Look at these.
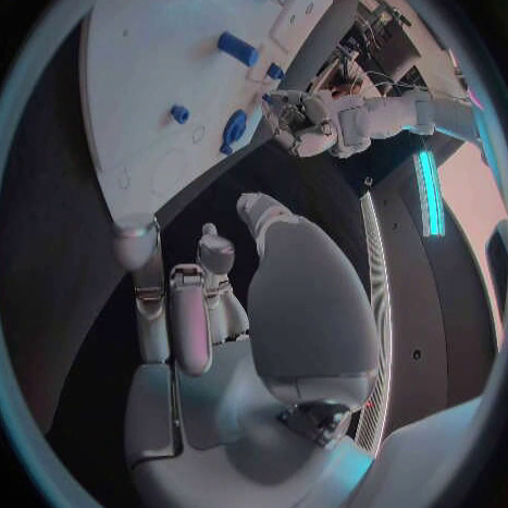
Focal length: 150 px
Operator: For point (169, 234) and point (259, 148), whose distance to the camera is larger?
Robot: point (259, 148)
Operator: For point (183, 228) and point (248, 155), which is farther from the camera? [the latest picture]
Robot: point (248, 155)
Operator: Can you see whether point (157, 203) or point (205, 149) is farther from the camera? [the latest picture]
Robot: point (205, 149)
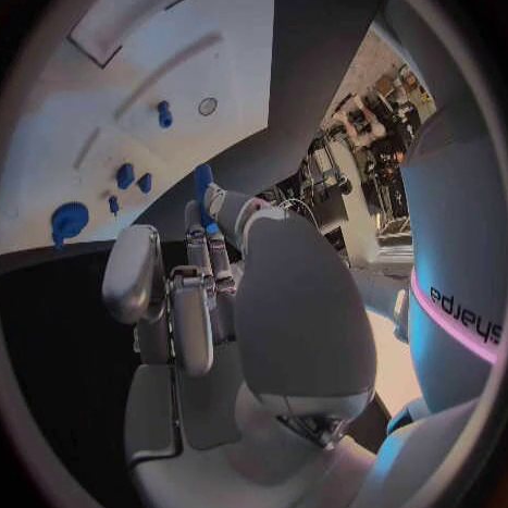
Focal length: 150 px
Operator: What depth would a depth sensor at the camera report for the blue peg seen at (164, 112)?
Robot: 9.3 cm
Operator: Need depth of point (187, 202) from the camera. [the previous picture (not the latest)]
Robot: 30.5 cm
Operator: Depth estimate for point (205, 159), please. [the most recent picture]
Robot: 22.7 cm
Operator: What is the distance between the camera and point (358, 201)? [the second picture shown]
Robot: 233.8 cm
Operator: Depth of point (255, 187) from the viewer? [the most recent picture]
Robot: 52.1 cm
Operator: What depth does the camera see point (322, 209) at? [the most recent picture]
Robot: 138.7 cm
